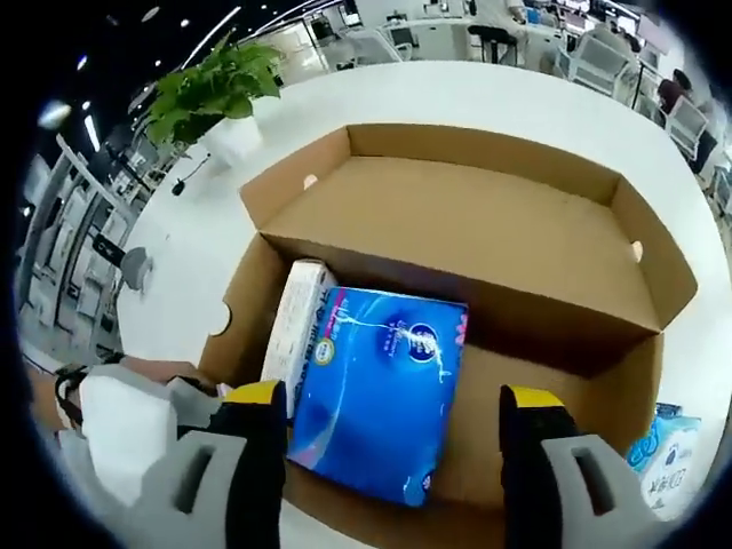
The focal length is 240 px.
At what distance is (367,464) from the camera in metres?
0.112

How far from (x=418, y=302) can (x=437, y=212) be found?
2.45 inches

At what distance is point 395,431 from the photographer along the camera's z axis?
118mm

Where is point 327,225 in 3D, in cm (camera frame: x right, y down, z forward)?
(-3.8, -3.7, 16.0)

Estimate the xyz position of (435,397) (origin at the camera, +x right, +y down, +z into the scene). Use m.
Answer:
(0.030, 0.066, 0.122)

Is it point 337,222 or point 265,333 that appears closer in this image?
point 337,222

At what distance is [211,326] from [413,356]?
0.962 ft

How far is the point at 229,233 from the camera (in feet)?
1.129

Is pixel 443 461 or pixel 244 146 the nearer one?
pixel 443 461

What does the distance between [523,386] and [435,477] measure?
0.102 m

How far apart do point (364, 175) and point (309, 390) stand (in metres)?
0.187

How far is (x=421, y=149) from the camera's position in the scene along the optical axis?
216 millimetres

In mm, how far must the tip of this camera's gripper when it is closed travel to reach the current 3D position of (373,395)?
20

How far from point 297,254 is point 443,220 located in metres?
0.110

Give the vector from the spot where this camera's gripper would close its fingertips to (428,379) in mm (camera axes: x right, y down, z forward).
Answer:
(15, 1, -1)

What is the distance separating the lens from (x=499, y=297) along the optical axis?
4.68 inches

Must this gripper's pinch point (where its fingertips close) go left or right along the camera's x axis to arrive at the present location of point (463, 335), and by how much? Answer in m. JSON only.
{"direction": "right", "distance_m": 0.037}

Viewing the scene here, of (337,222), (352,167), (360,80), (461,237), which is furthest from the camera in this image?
(360,80)

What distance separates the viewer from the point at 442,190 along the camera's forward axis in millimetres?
177

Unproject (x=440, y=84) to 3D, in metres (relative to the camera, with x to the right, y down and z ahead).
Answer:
(0.132, -0.445, 0.402)

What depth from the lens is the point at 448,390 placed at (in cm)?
12.4

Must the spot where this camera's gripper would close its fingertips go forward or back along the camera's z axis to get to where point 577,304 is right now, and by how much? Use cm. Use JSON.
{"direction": "back", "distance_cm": 3.6}

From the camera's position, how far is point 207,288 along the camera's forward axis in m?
0.305

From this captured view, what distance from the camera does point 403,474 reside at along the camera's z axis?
0.347 ft

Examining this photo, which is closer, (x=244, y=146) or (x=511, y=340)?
(x=511, y=340)

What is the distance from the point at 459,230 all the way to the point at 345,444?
148 millimetres

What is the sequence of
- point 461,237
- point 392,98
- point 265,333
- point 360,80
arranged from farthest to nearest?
1. point 360,80
2. point 392,98
3. point 265,333
4. point 461,237
